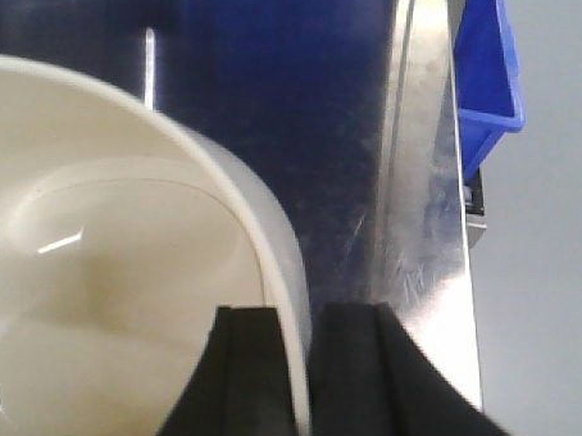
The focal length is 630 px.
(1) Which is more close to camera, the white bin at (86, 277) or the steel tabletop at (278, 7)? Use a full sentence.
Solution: Of the white bin at (86, 277) and the steel tabletop at (278, 7), nearest the camera position is the white bin.
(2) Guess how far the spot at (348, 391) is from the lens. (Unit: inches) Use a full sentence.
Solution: From where the picture was taken, the spot at (348, 391) is about 3.5 inches away.
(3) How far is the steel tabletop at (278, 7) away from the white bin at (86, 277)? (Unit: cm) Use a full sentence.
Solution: The distance separating the steel tabletop at (278, 7) and the white bin at (86, 277) is roughly 31.7 centimeters.
